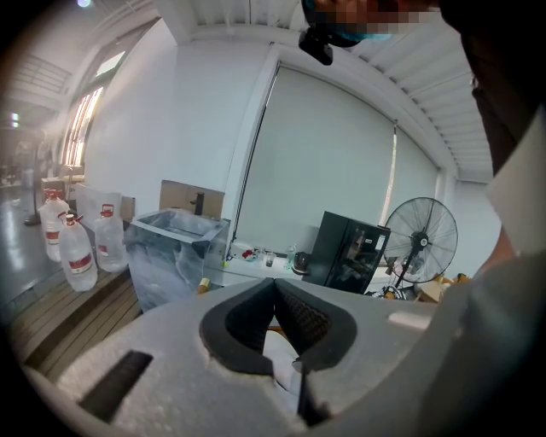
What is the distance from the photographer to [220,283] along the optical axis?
106.2 centimetres

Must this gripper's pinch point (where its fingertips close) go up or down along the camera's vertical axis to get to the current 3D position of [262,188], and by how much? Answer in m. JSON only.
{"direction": "up", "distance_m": 0.320}

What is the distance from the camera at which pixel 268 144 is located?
117.1cm

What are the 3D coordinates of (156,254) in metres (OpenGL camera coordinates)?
(-0.581, -0.197, -0.495)

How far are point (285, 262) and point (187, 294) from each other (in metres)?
0.96

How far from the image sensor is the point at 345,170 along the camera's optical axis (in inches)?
50.49

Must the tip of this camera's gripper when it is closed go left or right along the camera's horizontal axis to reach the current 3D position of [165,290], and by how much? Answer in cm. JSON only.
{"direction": "left", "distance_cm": 61.7}

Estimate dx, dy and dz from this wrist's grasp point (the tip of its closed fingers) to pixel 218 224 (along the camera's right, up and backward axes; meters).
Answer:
(-0.384, -0.013, -0.735)

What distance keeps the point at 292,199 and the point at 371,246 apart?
0.82 m

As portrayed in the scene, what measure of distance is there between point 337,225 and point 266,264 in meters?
0.78

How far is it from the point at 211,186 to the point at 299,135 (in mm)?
993

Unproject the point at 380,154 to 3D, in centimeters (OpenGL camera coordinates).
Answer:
(139.4, 79.5, -128.7)

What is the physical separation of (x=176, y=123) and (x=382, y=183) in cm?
239.7

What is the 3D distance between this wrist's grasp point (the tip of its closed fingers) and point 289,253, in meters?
1.18

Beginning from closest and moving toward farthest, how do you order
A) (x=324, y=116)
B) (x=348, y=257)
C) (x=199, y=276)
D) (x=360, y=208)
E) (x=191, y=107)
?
1. (x=199, y=276)
2. (x=348, y=257)
3. (x=191, y=107)
4. (x=324, y=116)
5. (x=360, y=208)

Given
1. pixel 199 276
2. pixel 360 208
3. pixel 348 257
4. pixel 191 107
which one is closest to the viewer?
pixel 199 276

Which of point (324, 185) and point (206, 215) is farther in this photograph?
point (324, 185)

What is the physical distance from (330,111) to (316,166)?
27.84 inches

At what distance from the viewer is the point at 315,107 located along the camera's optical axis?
113.0 cm

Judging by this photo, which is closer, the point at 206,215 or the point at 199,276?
the point at 199,276

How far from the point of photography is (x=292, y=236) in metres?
1.36

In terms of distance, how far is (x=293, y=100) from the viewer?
109.8cm

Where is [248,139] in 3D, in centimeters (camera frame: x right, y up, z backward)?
(-20.1, 61.7, -95.0)

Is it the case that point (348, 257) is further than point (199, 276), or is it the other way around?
point (348, 257)

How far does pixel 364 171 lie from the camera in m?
1.31

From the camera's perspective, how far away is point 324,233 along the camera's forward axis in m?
1.03

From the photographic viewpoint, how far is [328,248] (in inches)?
35.40
